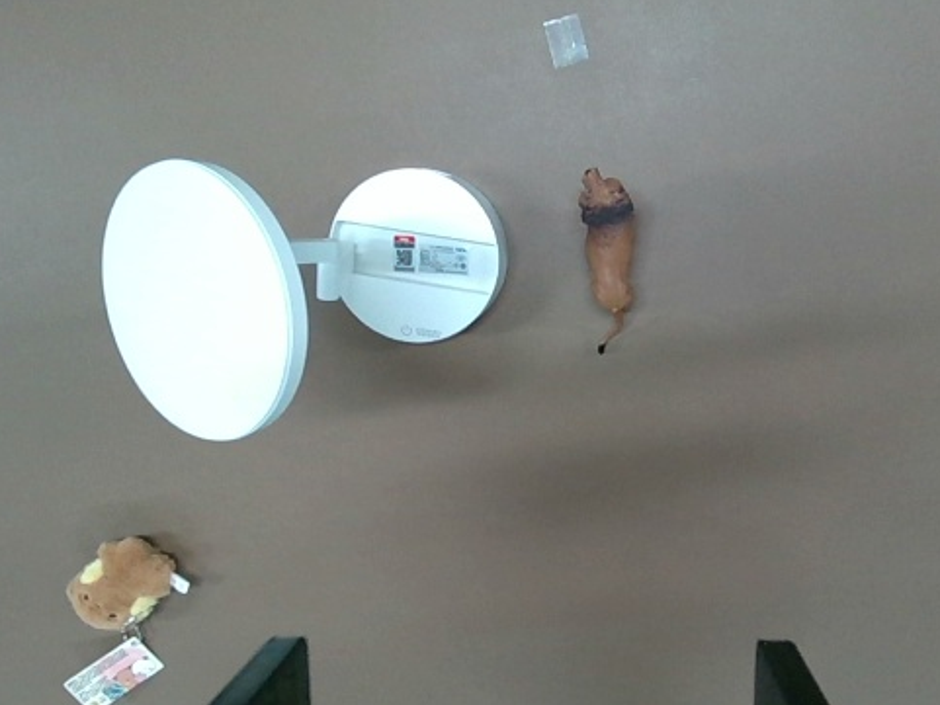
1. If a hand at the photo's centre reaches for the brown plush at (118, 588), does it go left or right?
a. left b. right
a. left
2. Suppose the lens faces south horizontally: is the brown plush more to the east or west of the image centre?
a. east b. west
a. east
